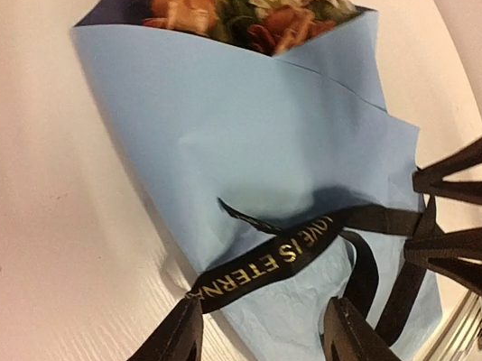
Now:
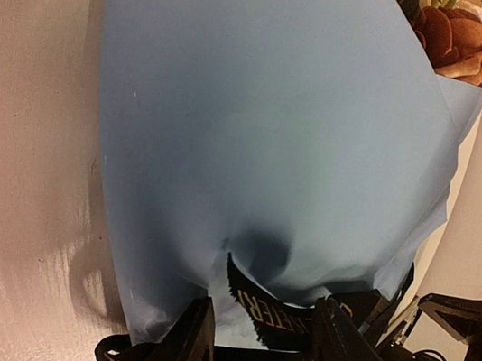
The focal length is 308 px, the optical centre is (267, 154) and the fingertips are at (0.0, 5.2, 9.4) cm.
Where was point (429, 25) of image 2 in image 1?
[261, 34]
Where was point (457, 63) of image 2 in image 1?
[279, 42]
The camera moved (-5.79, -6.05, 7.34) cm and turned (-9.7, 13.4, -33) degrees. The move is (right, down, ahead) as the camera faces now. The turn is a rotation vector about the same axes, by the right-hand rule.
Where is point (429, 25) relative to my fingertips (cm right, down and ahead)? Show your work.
Same point in image 1: (261, 34)
Lens distortion: too large to triangulate
Estimated depth ≈ 10.1 cm
Right of the camera ≈ 6.3 cm
Down from the camera ≈ -5.0 cm
Offset = (right, down, depth) − fingertips = (6.3, -5.0, 10.1) − (0.0, 5.2, 9.4) = (6.3, -10.2, 0.7) cm
Between the fingers? no
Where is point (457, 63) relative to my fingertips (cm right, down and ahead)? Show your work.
Same point in image 1: (279, 42)
Lens distortion: too large to triangulate
Estimated depth ≈ 9.7 cm
Right of the camera ≈ 7.1 cm
Down from the camera ≈ -3.4 cm
Offset = (right, down, depth) − fingertips = (7.1, -3.4, 9.7) − (0.0, 5.2, 9.4) = (7.1, -8.6, 0.3) cm
Between the fingers? no
